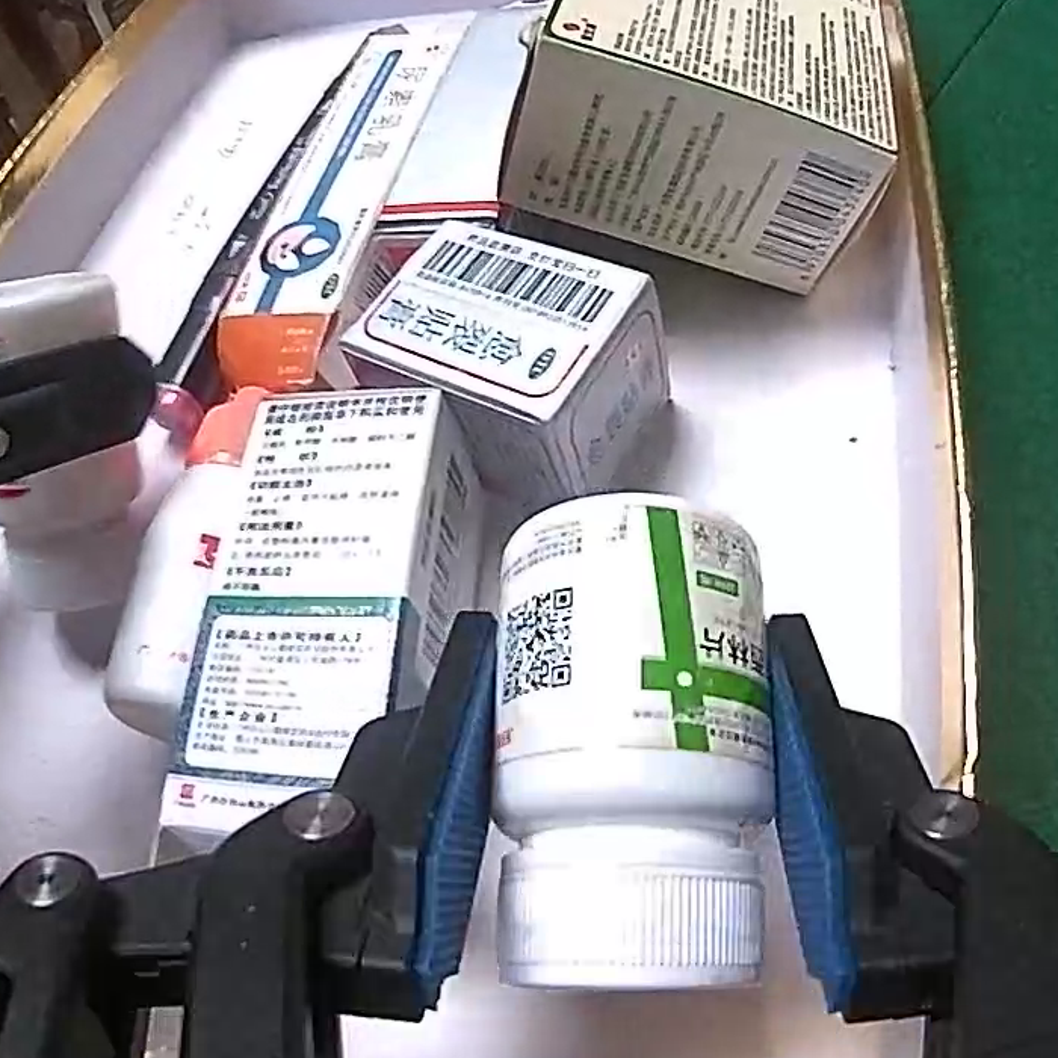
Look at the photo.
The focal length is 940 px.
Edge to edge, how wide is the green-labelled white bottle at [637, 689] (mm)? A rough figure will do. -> My estimate is 31 mm.
